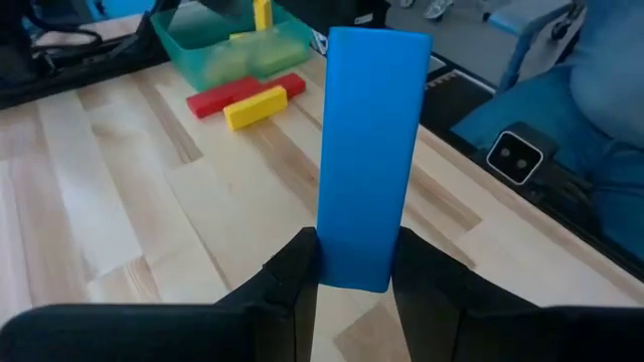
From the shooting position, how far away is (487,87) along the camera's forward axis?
1.849m

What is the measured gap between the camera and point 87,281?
253 mm

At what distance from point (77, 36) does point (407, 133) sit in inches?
24.45

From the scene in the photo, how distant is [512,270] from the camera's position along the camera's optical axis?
26.7cm

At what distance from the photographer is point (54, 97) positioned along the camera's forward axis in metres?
0.407

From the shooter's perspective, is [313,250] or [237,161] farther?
[237,161]

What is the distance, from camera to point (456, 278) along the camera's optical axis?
0.226 ft

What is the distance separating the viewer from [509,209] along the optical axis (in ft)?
1.011

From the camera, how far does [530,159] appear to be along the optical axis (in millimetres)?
295

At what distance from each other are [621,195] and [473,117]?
333 millimetres

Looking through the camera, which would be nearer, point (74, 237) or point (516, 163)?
point (74, 237)

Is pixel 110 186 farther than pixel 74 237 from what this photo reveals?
Yes

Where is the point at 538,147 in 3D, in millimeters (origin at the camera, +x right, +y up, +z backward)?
(191, 33, -289)

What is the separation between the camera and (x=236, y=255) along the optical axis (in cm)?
27.1

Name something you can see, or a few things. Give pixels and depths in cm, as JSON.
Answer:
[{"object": "blue block", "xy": [369, 151], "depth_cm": 8.4}]

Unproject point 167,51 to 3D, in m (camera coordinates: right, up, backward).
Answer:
(-0.215, 0.181, -0.442)

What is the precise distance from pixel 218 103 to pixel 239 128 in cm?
4.5

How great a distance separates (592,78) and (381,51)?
2.836 ft
